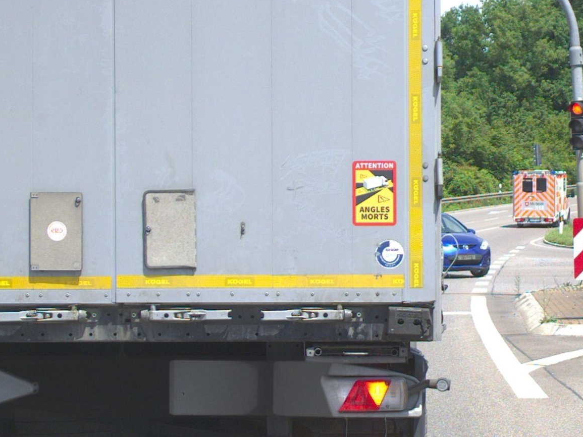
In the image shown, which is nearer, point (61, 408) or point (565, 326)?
point (61, 408)

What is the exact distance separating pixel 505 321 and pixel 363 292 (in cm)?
1676

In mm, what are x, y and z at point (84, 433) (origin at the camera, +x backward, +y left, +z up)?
(-7717, 924, -952)

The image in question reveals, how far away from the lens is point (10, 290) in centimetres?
675

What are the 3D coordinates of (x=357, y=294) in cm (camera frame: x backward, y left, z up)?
(-663, -25, -29)

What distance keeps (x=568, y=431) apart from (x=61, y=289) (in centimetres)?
604

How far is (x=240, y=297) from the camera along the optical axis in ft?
21.9

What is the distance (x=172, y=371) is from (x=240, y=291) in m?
4.34

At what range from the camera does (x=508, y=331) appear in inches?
838

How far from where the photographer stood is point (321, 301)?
669cm

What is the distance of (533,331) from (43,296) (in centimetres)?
1506

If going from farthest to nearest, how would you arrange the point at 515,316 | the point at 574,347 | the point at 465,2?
the point at 515,316
the point at 574,347
the point at 465,2

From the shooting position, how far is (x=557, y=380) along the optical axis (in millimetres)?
15444

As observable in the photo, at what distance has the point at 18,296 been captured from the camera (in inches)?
265

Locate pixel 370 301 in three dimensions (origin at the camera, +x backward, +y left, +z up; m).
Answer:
(-6.66, -0.31, -0.32)

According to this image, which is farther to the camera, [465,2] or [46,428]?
[46,428]

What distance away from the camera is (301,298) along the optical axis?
666 cm

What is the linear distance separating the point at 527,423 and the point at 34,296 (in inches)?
244

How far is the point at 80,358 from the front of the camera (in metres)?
9.03

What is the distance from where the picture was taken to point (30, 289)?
671 centimetres

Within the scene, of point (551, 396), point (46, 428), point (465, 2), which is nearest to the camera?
point (465, 2)

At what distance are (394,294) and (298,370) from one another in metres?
2.49

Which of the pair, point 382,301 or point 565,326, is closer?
point 382,301
